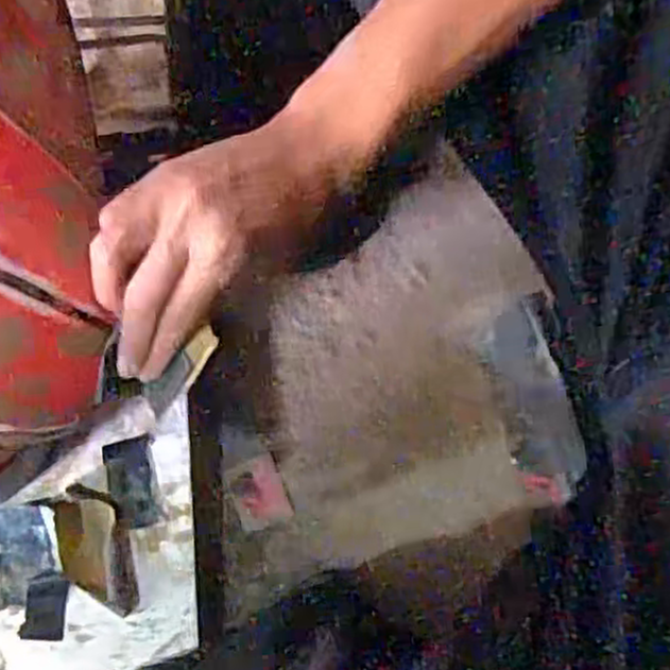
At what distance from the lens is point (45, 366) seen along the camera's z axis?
0.38m

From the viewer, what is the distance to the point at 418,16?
1.261 ft

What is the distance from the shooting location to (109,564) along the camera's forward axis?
2.184 ft

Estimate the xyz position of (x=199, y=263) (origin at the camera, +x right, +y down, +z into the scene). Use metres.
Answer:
(-0.062, -0.030, 0.370)

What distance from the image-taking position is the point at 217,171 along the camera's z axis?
0.39 meters

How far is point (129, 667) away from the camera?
0.64 meters

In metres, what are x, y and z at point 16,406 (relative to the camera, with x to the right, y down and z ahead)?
(-0.150, 0.033, 0.375)

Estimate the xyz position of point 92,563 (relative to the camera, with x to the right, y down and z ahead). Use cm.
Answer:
(-20.3, 19.0, 66.3)

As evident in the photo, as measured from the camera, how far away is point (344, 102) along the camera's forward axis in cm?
40.0

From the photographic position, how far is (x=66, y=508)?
0.67 m

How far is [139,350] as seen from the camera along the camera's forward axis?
0.40 meters

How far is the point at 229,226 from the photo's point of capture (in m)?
0.37
